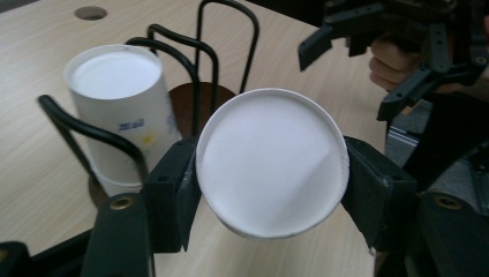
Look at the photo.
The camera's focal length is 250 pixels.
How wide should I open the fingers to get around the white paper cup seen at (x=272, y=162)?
~50 mm
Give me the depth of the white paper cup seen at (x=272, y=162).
~84 mm
